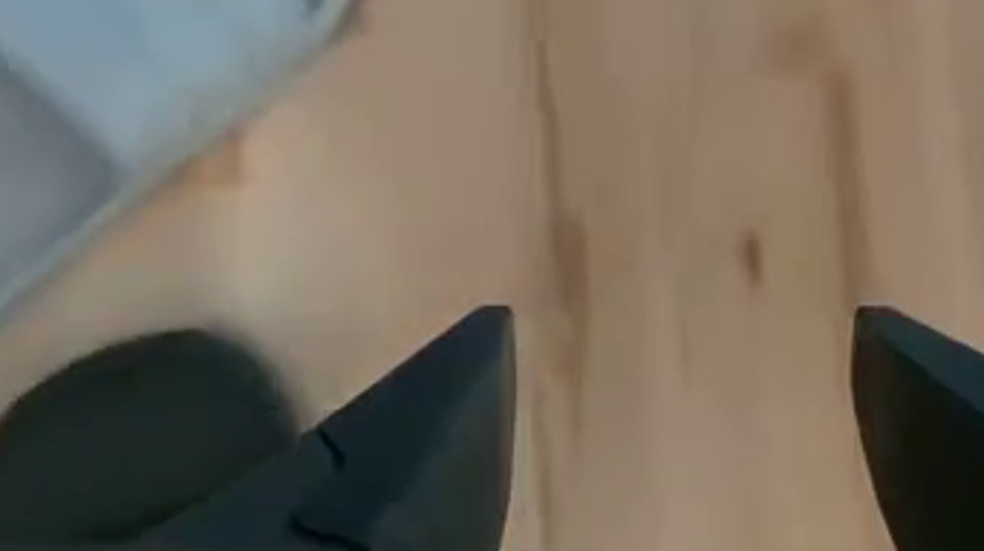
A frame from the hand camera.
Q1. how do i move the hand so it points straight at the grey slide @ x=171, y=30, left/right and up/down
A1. 148 millimetres left / 2 millimetres up

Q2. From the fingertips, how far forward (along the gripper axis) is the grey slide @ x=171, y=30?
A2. 186 millimetres

